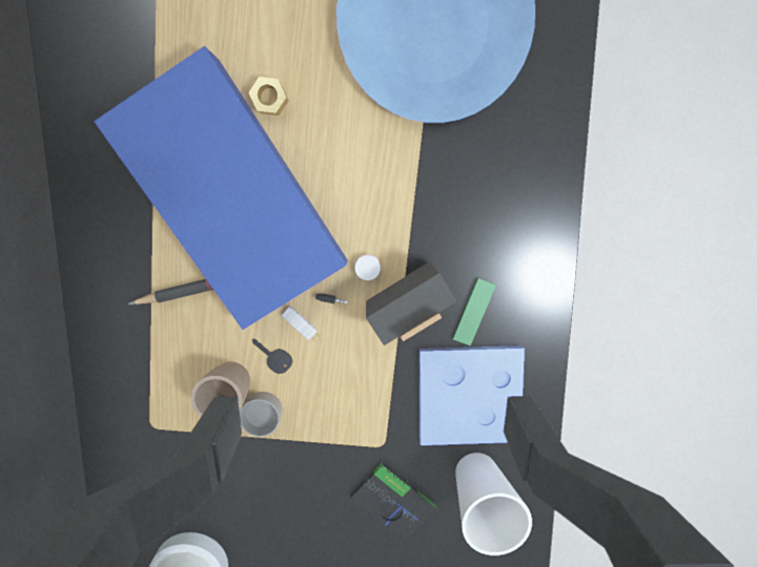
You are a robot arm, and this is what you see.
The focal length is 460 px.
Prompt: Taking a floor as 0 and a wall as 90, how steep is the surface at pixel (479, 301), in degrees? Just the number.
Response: 0

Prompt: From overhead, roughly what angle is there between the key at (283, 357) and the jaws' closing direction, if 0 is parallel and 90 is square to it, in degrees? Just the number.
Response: 43

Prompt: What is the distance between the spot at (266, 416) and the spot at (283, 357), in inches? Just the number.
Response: 2.9

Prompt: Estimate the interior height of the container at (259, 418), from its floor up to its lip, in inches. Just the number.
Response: 0.7

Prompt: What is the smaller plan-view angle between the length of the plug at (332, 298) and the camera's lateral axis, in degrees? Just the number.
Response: 11

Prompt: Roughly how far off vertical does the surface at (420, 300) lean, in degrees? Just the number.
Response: 90

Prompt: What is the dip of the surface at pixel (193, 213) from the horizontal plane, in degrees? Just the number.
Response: 0

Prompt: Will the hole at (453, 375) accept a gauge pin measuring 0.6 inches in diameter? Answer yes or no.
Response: Yes.

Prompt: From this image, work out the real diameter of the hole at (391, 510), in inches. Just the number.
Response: 1.1

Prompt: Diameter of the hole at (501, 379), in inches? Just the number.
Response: 0.9

